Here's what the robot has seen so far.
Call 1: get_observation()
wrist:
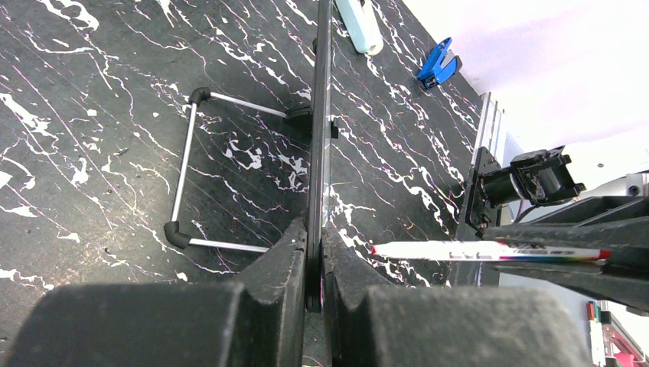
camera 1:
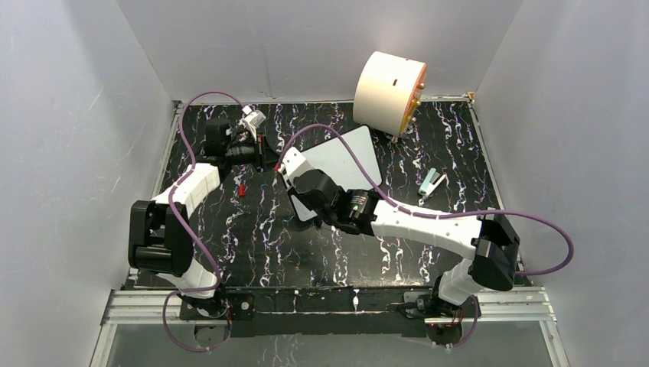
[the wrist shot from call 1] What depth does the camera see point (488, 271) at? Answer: Approx. 543 millimeters.
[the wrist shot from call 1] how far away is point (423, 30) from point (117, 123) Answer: Approx. 622 millimeters.
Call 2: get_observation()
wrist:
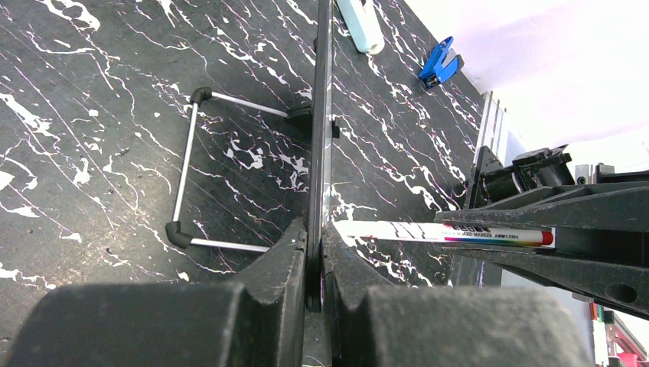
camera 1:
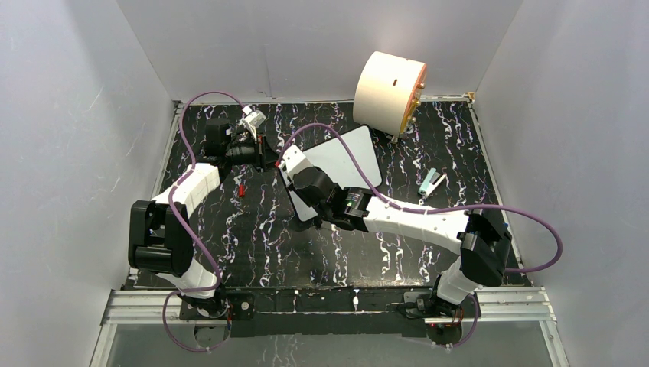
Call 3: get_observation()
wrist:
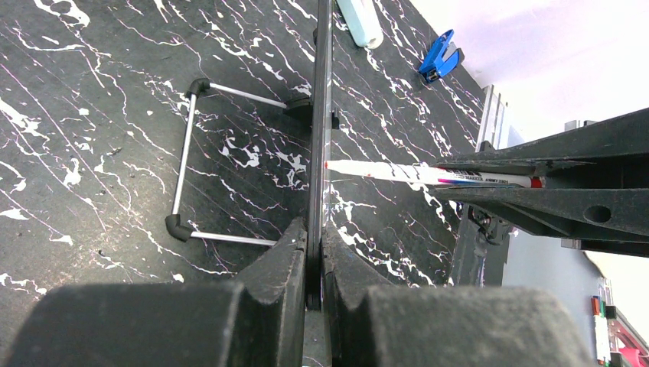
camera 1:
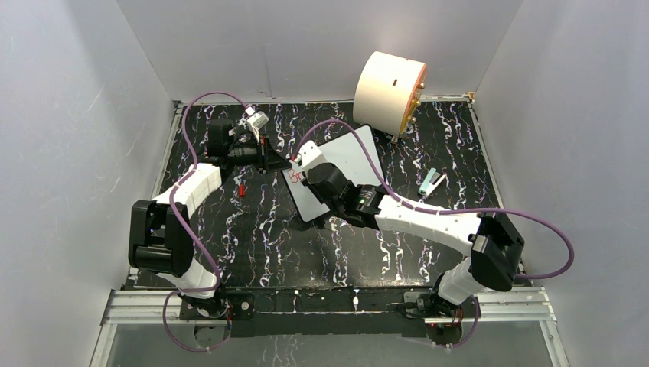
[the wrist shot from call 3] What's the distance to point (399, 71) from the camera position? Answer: Approx. 551 millimeters.
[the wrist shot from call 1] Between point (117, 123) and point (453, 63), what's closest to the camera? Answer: Point (117, 123).
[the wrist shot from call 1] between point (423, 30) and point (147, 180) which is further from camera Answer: Point (423, 30).
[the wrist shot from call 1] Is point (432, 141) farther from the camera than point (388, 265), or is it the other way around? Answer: Point (432, 141).
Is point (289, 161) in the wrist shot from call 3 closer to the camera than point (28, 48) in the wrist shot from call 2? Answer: No.
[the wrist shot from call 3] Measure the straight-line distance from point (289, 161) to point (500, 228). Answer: Approx. 416 millimeters.
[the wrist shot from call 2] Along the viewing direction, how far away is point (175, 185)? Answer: Approx. 290 millimeters.
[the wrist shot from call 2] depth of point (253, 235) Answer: Approx. 318 millimeters.
